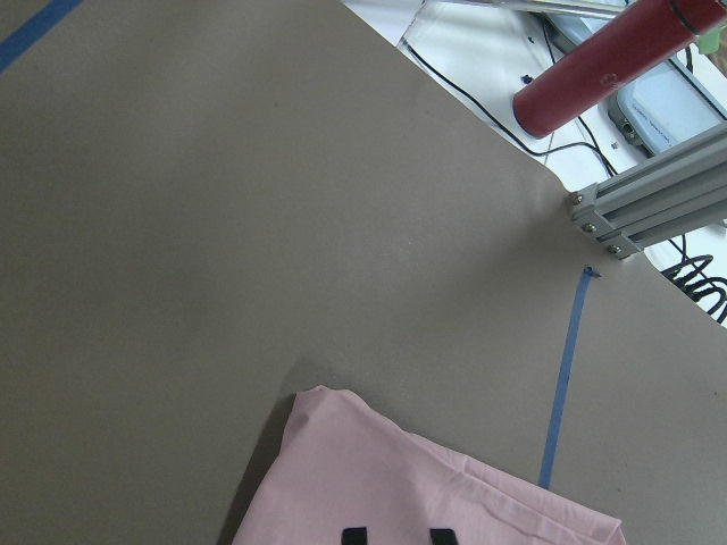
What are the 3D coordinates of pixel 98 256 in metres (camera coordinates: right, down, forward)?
(-0.129, -0.010, 0.257)

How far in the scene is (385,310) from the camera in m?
0.331

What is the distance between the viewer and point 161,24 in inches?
12.31

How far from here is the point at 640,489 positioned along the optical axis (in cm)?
39.8

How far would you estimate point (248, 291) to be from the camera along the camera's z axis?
290 millimetres

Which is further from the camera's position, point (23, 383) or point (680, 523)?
point (680, 523)

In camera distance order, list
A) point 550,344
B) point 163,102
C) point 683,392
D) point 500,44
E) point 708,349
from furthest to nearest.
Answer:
point 500,44, point 708,349, point 683,392, point 550,344, point 163,102

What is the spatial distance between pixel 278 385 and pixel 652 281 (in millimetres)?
381

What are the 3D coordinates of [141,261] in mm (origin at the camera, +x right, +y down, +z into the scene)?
(-112, -7, 266)

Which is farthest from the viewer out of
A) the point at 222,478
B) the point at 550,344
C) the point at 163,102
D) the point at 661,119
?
the point at 661,119

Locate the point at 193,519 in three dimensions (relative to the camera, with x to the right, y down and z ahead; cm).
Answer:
(-7.8, 11.2, 24.3)

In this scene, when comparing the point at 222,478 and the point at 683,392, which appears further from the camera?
the point at 683,392

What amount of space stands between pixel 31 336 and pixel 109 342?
0.032 metres

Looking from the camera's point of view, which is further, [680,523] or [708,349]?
[708,349]

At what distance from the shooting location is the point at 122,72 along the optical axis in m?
0.292

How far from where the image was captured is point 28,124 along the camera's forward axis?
0.849 feet

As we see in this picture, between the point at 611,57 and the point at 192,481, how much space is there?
534 mm

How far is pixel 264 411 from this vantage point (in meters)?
0.274

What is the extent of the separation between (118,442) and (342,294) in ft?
0.466

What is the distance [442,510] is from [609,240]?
27.3 centimetres

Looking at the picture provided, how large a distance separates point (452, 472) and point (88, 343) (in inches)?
8.47

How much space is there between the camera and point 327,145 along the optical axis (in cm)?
34.8

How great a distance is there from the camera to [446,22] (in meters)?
0.615
